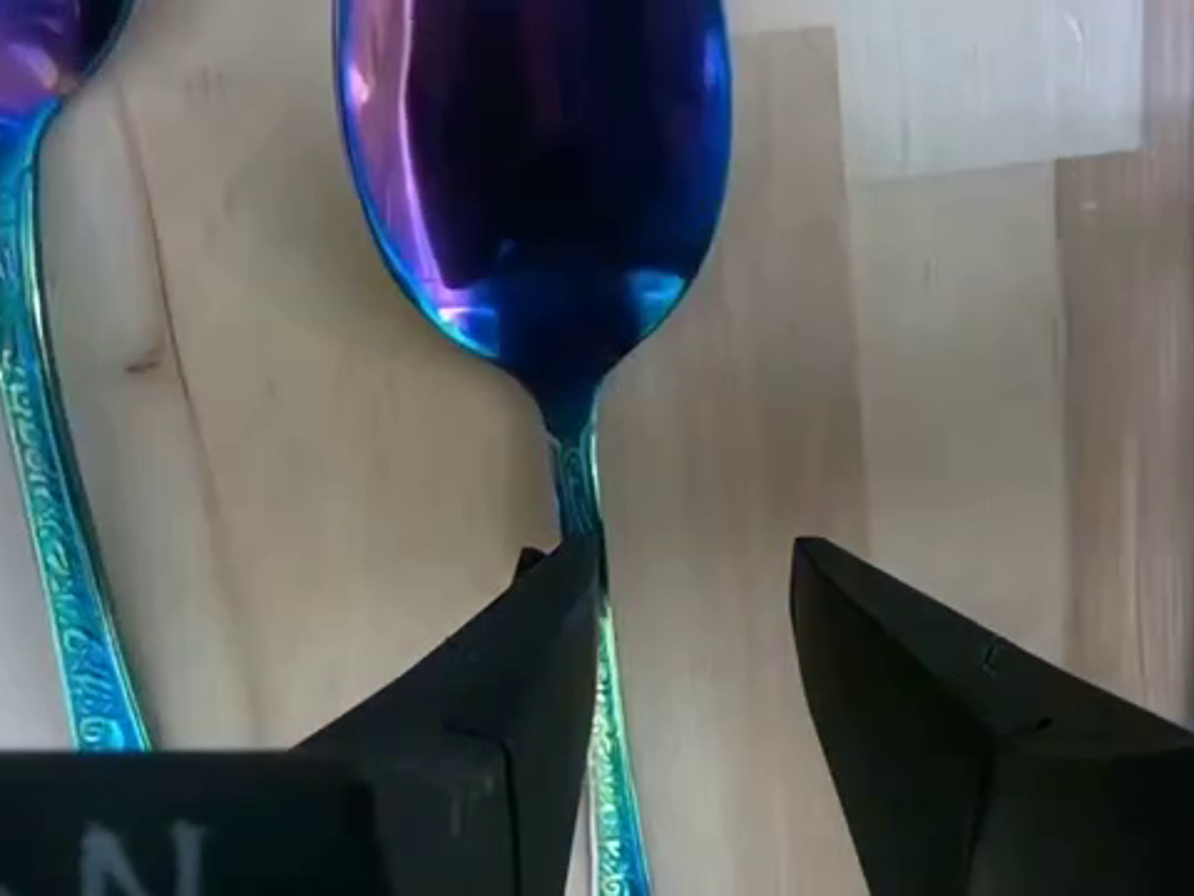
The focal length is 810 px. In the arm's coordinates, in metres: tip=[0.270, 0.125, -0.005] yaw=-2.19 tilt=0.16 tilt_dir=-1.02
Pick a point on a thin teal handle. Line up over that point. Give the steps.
Thin teal handle: at (1, 140)
Where the gripper would land: (711, 573)
Offset right in the picture ≈ -0.079 m
Offset up in the picture ≈ 0.054 m
Picture right, in the arm's axes = (cos(yaw), sin(yaw)) = (cos(-2.19), sin(-2.19)) = (-0.580, -0.814)
Picture up, in the arm's axes = (-sin(yaw), cos(yaw)) = (0.814, -0.580)
Move = offset right × picture right + offset up × picture up = -0.079 × (-0.580, -0.814) + 0.054 × (0.814, -0.580) = (0.090, 0.033) m
New position = tip + move = (0.270, 0.125) + (0.090, 0.033) = (0.360, 0.158) m
Distance to move = √(0.090² + 0.033²) = 0.096 m
Lined up already (within 0.02 m)? 0.096 ≥ 0.02, so no
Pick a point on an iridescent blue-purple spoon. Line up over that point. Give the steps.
Iridescent blue-purple spoon: at (1, 58)
Where the gripper would land: (711, 573)
Offset right in the picture ≈ -0.077 m
Offset up in the picture ≈ 0.062 m
Picture right, in the arm's axes = (cos(yaw), sin(yaw)) = (cos(-2.19), sin(-2.19)) = (-0.580, -0.814)
Picture up, in the arm's axes = (-sin(yaw), cos(yaw)) = (0.814, -0.580)
Move = offset right × picture right + offset up × picture up = -0.077 × (-0.580, -0.814) + 0.062 × (0.814, -0.580) = (0.095, 0.027) m
New position = tip + move = (0.270, 0.125) + (0.095, 0.027) = (0.365, 0.152) m
Distance to move = √(0.095² + 0.027²) = 0.099 m
Lined up already (within 0.02 m)? 0.099 ≥ 0.02, so no
